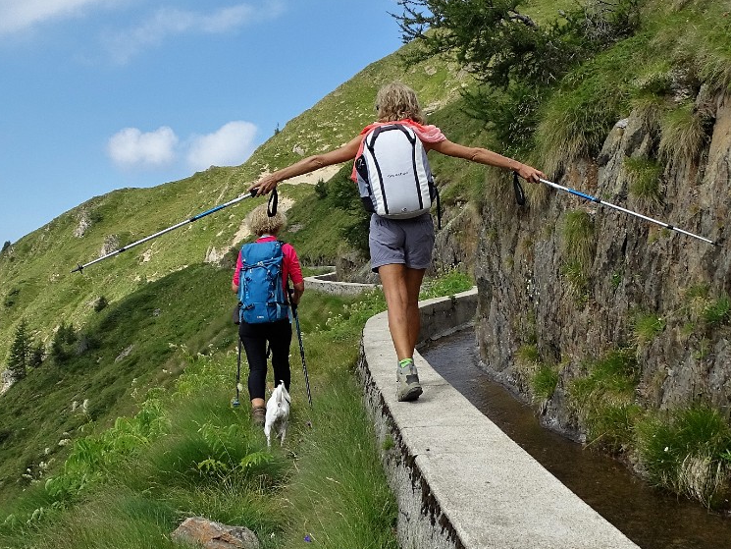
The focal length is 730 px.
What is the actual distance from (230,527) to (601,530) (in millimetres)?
2721

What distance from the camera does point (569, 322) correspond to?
8.35 m

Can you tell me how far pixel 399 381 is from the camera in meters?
5.85

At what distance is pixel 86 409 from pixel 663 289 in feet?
176

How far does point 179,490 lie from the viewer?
623 cm

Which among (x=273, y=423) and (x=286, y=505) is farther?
(x=273, y=423)

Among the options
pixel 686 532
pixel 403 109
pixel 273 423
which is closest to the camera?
pixel 686 532

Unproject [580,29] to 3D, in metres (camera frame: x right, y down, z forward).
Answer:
(3.86, -4.38, 12.84)

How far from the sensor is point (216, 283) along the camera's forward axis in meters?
73.0

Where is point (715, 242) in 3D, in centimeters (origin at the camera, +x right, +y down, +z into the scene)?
(276, -26, 572)

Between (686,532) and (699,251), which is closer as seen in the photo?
(686,532)

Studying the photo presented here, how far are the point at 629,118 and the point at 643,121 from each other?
286mm

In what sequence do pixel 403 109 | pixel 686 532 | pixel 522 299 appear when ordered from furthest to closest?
pixel 522 299 > pixel 403 109 > pixel 686 532

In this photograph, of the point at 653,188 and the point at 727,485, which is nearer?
the point at 727,485

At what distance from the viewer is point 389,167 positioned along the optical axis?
5553 millimetres

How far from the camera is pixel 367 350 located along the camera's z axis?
8487 mm

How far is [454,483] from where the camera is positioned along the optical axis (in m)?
3.80

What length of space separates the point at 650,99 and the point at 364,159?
333 cm

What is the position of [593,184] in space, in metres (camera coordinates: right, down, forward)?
(2.58, -1.03, 8.20)

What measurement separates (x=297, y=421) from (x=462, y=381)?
12.3 ft

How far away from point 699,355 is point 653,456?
2.83 feet

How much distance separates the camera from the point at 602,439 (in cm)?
680

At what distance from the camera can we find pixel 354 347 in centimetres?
1343
